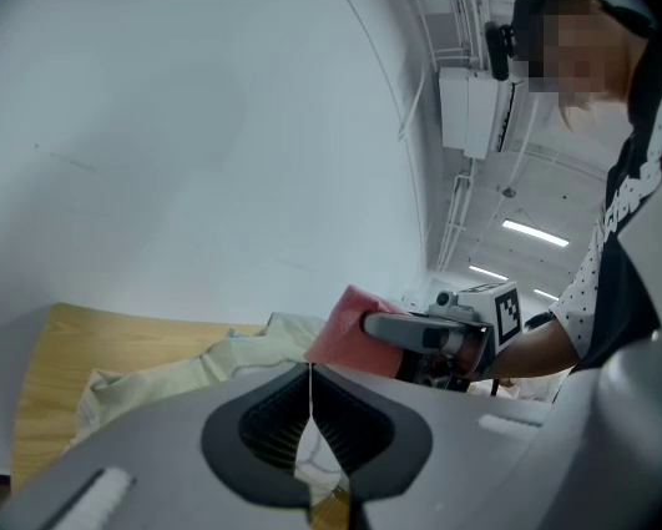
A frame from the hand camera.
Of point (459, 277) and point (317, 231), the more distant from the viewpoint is point (459, 277).
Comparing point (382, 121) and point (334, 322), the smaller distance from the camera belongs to point (334, 322).
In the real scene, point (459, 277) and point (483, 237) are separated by 202.8 centimetres, point to point.
